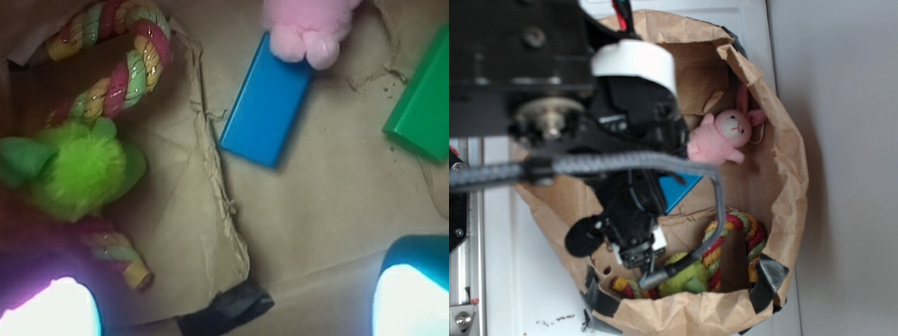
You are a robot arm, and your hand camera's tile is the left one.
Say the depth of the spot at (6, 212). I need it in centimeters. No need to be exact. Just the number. 17
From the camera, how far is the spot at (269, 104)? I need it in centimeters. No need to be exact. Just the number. 19
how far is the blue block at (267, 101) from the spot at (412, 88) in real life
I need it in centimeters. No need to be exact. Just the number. 7
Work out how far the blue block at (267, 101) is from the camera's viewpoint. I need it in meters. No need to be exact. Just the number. 0.19
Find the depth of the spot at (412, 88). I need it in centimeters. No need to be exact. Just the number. 18
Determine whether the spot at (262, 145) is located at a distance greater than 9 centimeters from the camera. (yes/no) yes
